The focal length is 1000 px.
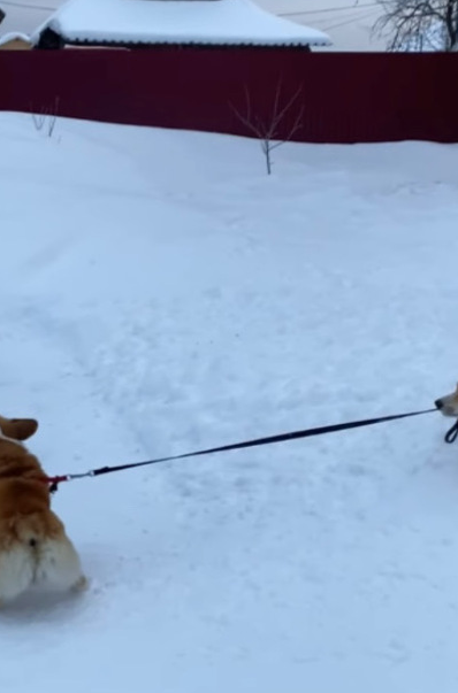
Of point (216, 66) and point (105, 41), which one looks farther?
point (105, 41)

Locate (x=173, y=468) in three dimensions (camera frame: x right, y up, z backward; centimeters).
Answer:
(-28, -61, -504)

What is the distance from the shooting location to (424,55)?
15.4 m

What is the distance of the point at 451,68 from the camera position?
15.7m

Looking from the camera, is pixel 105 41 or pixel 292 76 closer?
pixel 292 76

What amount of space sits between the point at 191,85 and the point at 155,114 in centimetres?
68

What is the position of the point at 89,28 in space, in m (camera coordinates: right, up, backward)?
(-3.75, 8.58, -27.38)

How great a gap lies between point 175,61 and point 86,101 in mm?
1438

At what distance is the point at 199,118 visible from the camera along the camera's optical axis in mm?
15241

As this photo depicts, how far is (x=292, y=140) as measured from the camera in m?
15.6

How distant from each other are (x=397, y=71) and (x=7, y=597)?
44.4ft

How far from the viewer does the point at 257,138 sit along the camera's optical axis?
49.9 ft

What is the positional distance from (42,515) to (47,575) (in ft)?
0.69

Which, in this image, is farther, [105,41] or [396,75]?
[105,41]

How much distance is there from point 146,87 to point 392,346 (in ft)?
32.3

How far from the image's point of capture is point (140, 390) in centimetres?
599

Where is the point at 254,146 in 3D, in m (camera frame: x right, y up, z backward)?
(0.38, 2.88, -14.50)

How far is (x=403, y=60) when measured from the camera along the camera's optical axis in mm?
15539

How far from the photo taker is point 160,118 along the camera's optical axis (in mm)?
15089

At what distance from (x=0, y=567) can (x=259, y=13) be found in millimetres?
28858

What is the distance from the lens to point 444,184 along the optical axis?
12.5 m
